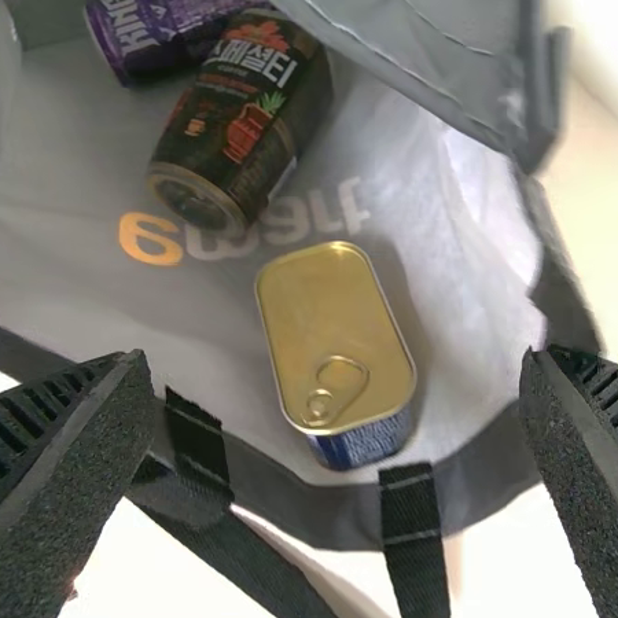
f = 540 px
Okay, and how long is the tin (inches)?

roughly 4.2 inches

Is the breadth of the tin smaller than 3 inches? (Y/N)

Y

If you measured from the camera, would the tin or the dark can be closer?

the tin

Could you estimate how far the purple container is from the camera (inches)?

roughly 13.8 inches

